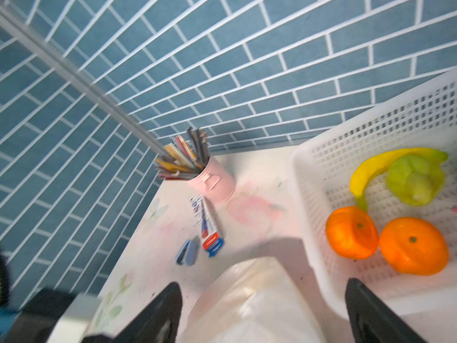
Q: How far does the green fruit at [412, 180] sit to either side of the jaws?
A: right by 23.1 cm
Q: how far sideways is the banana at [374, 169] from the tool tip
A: right by 21.3 cm
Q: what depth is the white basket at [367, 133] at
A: 34.3 cm
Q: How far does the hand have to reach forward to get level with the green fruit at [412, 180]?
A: 19.7 cm
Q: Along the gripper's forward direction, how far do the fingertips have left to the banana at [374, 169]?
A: 26.5 cm
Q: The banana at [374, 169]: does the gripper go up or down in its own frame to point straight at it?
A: down
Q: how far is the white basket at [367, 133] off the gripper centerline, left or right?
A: right by 19.3 cm
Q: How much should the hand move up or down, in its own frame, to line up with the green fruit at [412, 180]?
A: down by 4.7 cm
